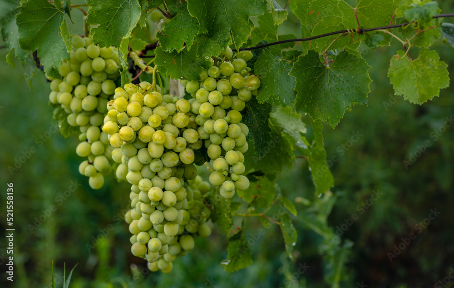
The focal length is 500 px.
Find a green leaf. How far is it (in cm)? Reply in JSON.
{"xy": [330, 85], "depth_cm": 58.1}
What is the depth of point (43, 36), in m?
0.614
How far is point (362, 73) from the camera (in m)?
0.570
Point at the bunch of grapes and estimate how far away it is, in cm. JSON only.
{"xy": [158, 171], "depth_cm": 56.4}
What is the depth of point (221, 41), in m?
0.535
